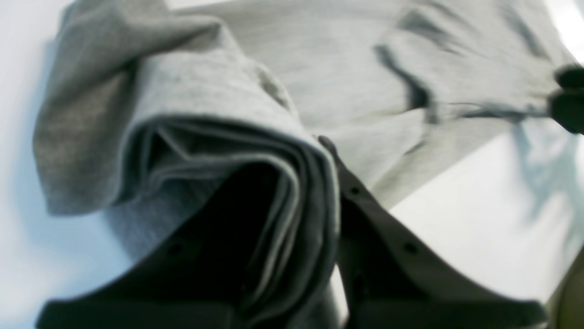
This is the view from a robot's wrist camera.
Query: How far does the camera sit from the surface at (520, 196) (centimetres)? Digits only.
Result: 21.7
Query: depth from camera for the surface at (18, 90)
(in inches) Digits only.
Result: 5.3
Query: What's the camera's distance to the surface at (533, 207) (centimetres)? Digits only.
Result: 22.2
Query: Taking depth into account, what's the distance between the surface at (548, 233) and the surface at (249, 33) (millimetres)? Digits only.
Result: 306
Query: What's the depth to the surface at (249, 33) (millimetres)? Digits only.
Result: 153
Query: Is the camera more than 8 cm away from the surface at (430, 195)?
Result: yes
